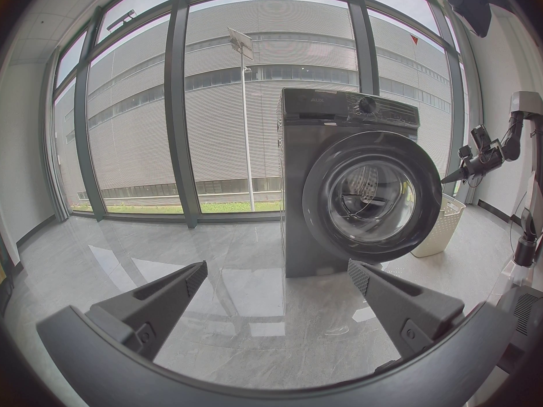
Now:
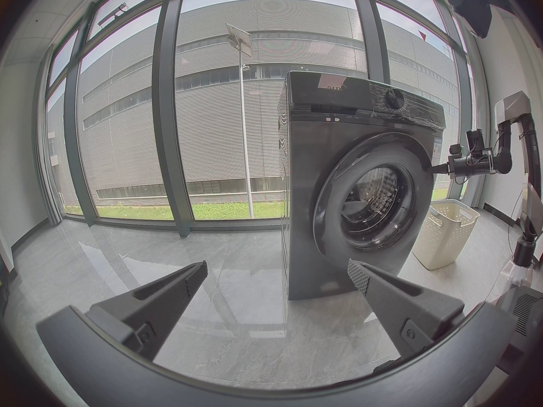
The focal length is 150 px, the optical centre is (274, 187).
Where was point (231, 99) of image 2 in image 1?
[233, 100]
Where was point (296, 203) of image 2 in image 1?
[289, 188]
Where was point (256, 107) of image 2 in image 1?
[257, 108]
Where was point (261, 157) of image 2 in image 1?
[263, 156]
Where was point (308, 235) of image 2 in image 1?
[300, 215]
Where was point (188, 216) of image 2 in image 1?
[196, 209]
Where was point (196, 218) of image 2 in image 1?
[203, 211]
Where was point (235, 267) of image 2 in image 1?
[239, 252]
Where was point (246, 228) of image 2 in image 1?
[248, 220]
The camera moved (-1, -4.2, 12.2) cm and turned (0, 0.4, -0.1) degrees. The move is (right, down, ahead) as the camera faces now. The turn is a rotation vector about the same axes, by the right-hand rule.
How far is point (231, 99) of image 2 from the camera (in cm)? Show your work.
In image 1: (233, 100)
Lens distortion: too large to triangulate
Depth ≈ 88.7 cm
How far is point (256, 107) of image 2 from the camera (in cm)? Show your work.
In image 1: (257, 108)
Lens distortion: too large to triangulate
Depth ≈ 91.3 cm
